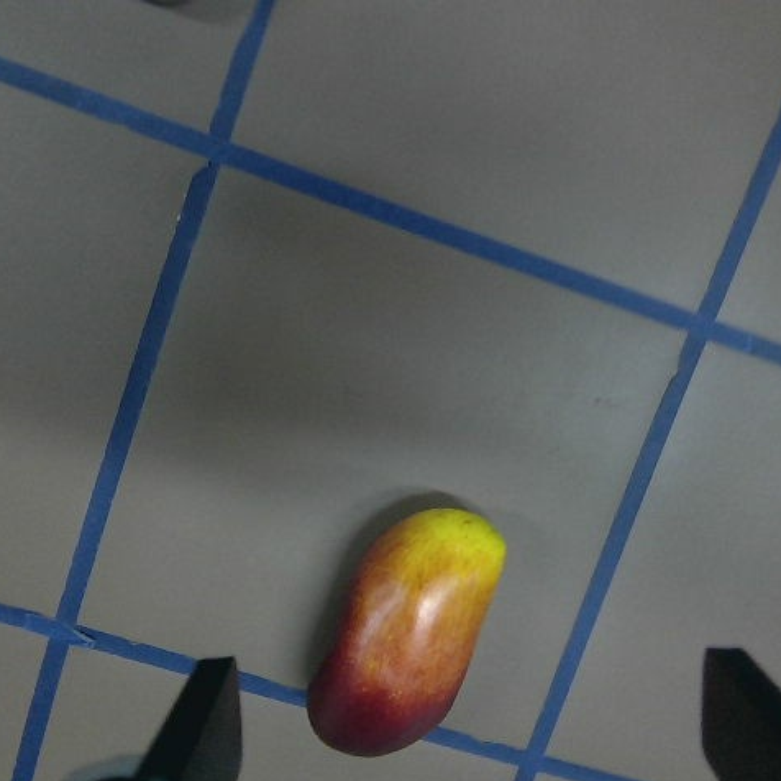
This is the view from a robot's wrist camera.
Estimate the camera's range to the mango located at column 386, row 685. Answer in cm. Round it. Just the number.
31
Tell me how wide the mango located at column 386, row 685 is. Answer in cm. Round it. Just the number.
6
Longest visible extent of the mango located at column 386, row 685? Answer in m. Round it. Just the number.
0.11
